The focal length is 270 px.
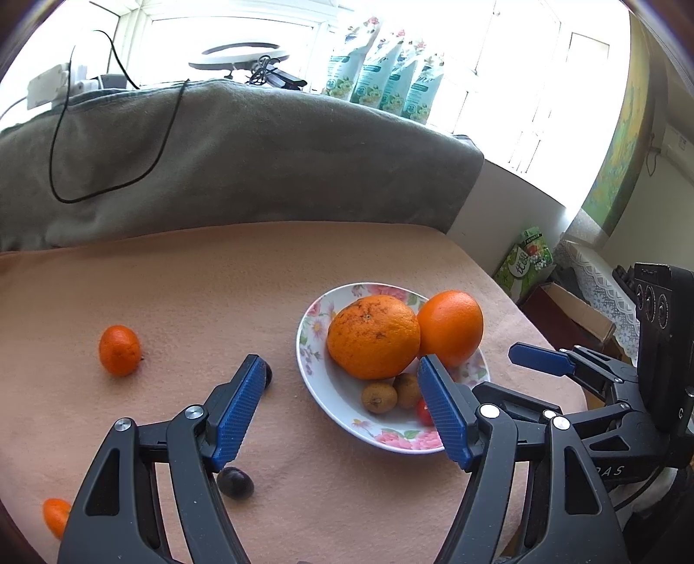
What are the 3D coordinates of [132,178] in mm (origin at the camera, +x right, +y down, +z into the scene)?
(-232, -122, 208)

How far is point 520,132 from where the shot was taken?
1.325m

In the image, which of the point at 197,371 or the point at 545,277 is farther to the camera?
the point at 545,277

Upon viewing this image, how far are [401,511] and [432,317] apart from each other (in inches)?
6.17

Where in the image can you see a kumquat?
(55, 515)

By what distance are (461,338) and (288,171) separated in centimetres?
26.3

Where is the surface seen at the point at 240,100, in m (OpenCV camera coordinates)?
(-0.107, -0.199, 0.217)

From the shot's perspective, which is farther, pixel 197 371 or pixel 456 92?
pixel 456 92

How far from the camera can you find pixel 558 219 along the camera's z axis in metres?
0.720

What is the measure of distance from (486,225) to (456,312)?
472 mm

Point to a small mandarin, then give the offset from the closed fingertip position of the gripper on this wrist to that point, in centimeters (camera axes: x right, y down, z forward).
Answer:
(119, 350), offset (-16.7, 1.2, 1.4)

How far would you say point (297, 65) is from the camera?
2.007ft

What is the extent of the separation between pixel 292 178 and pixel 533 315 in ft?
2.521

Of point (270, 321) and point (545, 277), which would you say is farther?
point (545, 277)

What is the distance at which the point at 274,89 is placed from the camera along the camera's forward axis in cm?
23.9

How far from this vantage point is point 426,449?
0.147 meters

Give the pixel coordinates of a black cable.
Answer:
(51, 152)

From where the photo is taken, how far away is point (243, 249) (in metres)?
0.307

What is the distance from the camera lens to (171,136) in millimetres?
206

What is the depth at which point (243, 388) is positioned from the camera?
8.9cm

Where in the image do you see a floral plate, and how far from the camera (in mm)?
(338, 399), 180 mm
